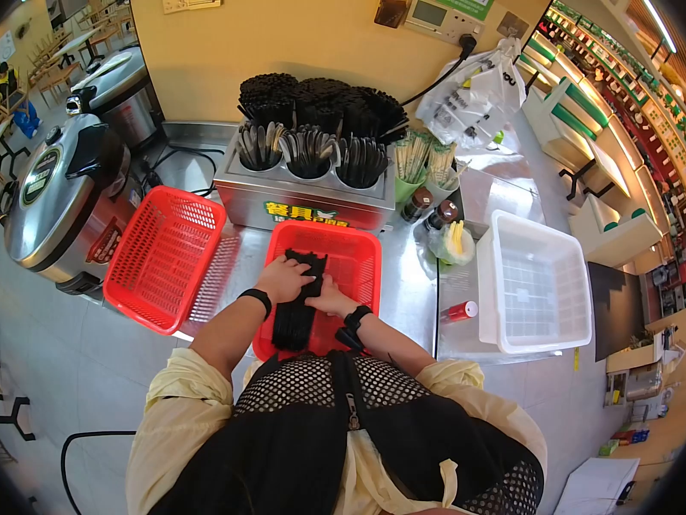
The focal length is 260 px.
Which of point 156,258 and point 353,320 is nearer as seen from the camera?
point 353,320

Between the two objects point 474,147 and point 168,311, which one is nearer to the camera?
point 168,311

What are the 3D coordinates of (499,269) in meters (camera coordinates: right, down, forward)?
(0.425, 0.038, 0.626)

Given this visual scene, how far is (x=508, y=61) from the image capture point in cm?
39.2

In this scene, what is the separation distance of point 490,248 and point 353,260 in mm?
404

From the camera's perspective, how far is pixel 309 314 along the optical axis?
64.7cm

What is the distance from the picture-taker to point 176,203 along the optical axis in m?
0.617

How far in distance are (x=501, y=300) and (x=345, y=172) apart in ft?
1.697

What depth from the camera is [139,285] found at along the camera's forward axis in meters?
0.584

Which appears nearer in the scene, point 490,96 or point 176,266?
point 490,96

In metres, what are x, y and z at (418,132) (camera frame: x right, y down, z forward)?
(0.221, -0.356, 0.678)

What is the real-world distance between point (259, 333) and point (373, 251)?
328mm

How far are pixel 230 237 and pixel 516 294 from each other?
995 millimetres

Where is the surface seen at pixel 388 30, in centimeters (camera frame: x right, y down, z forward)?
(10.3, -49.0, 40.9)

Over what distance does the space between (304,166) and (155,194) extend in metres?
0.447

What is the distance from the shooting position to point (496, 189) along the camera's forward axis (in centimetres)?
461.1

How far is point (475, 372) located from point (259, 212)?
2.062ft

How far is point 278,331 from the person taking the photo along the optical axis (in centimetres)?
61.3

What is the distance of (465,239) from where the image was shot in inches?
29.42

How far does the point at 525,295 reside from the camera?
0.804 metres

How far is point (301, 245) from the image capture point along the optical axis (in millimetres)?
690
